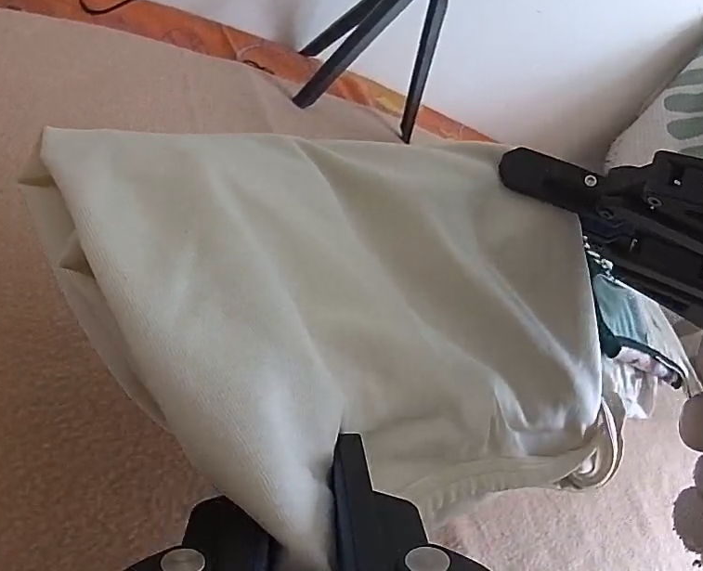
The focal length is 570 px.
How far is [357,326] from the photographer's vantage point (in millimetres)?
149

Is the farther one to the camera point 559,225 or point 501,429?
point 559,225

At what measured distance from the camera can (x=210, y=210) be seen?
134 mm

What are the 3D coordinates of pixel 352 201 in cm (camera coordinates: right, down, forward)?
(0.0, -2.8, 18.5)

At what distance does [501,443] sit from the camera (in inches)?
6.69

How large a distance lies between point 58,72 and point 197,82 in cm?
10.6

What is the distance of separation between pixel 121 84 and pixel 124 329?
0.271 metres

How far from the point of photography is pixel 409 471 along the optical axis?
145 millimetres

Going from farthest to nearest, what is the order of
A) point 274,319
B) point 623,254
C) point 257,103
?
point 257,103, point 623,254, point 274,319

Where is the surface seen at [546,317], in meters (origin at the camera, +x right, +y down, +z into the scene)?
(0.070, 0.011, 0.195)

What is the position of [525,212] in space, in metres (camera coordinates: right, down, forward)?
(0.067, -0.028, 0.210)

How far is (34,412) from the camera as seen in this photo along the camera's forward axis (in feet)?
0.550

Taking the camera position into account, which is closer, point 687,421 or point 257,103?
point 687,421

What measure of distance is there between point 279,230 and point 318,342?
0.035 metres

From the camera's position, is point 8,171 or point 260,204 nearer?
point 260,204

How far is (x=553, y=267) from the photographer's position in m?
0.204

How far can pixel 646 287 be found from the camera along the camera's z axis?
0.779ft

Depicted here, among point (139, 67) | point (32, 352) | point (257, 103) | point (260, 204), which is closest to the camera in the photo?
point (260, 204)

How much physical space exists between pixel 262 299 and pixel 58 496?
101 millimetres

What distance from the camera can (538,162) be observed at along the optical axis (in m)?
0.212

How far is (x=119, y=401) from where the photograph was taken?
19.2 centimetres

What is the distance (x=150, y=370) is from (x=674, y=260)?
21.8cm

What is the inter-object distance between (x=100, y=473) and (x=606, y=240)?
0.719 feet
